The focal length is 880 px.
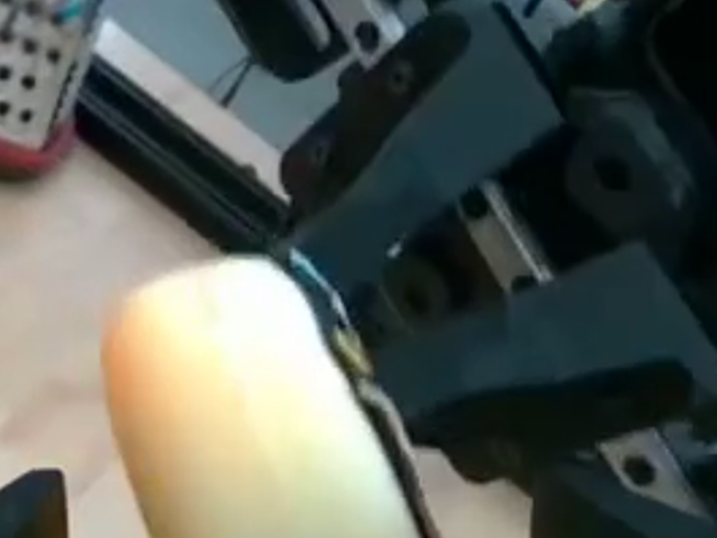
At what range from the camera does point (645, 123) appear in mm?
169

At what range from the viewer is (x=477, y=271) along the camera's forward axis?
177mm

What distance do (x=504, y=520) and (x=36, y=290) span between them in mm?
279

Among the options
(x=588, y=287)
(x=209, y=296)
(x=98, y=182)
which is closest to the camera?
(x=209, y=296)

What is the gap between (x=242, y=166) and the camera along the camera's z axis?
594 millimetres

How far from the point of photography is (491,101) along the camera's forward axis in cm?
15.4

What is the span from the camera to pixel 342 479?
0.093 m

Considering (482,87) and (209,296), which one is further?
(482,87)

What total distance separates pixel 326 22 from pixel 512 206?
60 millimetres

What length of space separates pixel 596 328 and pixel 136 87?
48.6 cm

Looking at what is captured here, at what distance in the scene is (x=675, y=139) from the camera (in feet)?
0.560

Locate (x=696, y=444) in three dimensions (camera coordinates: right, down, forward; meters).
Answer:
(0.062, 0.033, 0.173)

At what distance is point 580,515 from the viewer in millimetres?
97

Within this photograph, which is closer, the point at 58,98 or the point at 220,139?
the point at 58,98

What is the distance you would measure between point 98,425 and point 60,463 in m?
0.031

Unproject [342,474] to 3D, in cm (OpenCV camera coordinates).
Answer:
(-0.2, 2.2, 9.4)

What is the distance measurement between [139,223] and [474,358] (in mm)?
383

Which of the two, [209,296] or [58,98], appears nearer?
[209,296]

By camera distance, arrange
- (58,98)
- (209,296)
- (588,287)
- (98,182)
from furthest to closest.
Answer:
1. (98,182)
2. (58,98)
3. (588,287)
4. (209,296)

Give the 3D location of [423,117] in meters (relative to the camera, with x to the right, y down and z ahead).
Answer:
(0.010, -0.024, 0.148)

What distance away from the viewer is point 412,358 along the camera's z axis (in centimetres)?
13.7

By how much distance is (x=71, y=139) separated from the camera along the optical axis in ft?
1.573

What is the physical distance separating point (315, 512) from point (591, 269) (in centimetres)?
7.6
